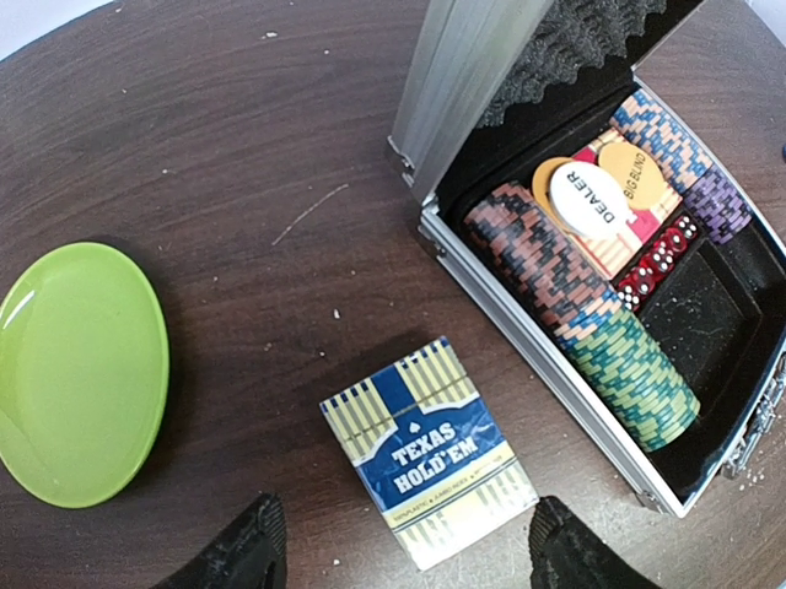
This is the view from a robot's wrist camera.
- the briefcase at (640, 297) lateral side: right
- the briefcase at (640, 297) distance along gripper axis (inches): 4.9
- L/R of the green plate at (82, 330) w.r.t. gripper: left
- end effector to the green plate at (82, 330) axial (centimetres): 10.6
